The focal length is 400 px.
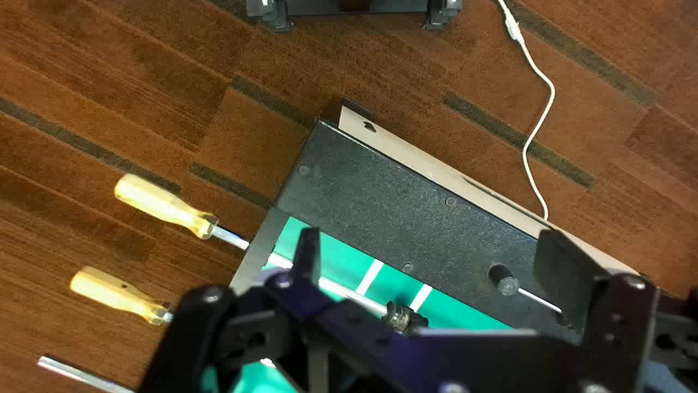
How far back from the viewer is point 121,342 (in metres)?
1.524

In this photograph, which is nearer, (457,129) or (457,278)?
(457,278)

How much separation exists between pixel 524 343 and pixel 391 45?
123.8 centimetres

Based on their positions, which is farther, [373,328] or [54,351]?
[54,351]

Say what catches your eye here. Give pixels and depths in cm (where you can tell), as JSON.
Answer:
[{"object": "end rod", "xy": [349, 295]}, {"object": "brown floor", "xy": [82, 108], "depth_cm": 129.2}, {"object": "white cable", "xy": [536, 127]}]

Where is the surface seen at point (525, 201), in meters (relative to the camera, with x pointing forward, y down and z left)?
(1.358, 0.012, -0.589)

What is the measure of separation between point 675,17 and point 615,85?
23.5 cm

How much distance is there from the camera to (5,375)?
1547 mm

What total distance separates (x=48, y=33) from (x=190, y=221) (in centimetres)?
112.6

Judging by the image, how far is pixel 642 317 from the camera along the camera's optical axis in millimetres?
93

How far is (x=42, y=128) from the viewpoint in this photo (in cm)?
131.2

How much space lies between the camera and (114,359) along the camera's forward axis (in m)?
1.543

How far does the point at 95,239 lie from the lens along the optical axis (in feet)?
4.676

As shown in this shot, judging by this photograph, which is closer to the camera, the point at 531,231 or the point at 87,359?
the point at 531,231

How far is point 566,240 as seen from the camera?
0.142 metres

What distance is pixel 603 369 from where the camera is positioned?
74mm

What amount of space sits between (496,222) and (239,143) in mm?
1016

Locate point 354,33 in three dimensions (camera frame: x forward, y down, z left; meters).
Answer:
(1.216, -0.500, -0.007)
